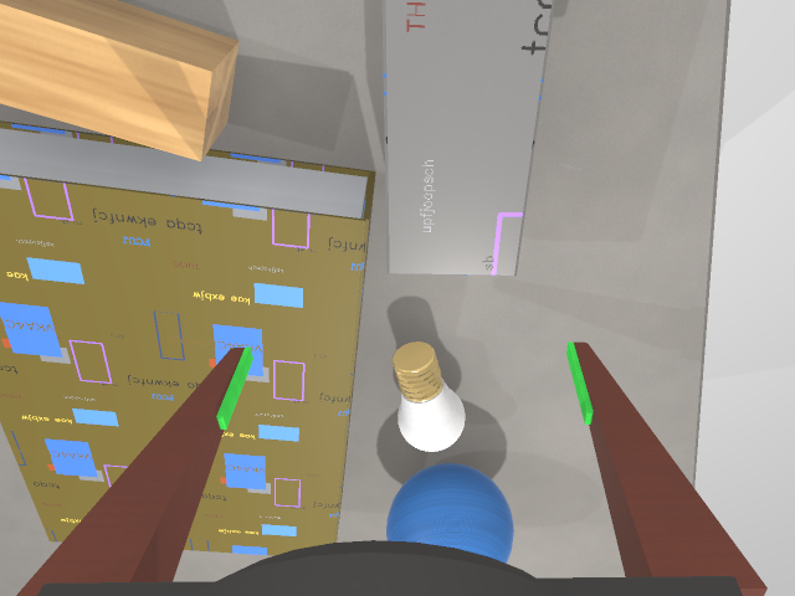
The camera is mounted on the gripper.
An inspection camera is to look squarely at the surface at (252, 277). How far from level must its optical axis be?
90 deg
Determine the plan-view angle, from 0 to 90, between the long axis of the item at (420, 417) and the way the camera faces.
16 deg
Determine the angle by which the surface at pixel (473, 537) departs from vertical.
37 deg
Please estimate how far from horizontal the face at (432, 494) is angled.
89 deg
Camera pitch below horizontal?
53 deg
